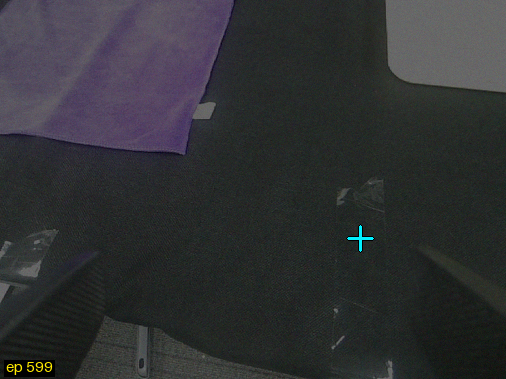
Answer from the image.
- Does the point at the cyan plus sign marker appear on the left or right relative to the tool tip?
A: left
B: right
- B
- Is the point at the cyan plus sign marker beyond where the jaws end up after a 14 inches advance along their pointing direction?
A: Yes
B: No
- B
